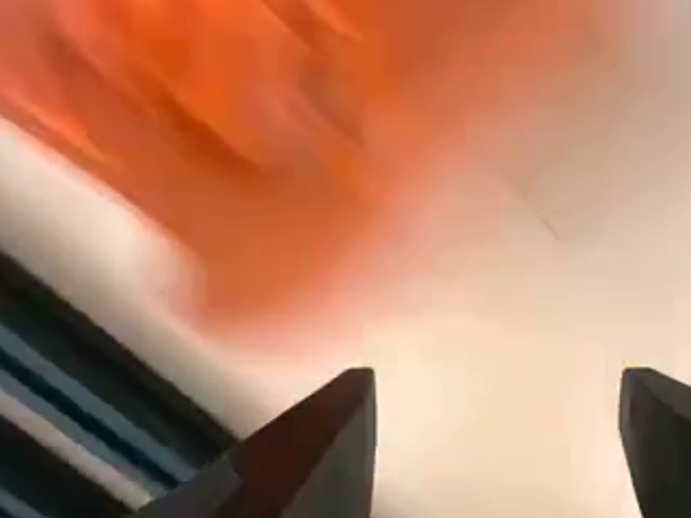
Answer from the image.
more distant: the spot at (117, 430) or the spot at (685, 16) ... The spot at (117, 430).
depth gap the spot at (335, 406) vs the spot at (182, 510) ... 25 mm.
spatial distance the spot at (206, 100) to the spot at (117, 430) ... 92 mm.
the spot at (359, 178) camera distance ... 165 mm.
camera depth of the spot at (262, 98) ... 161 mm.
the spot at (206, 100) range from camera ... 165 mm.
point-to-point distance the spot at (685, 16)–the spot at (262, 98) ... 91 mm.
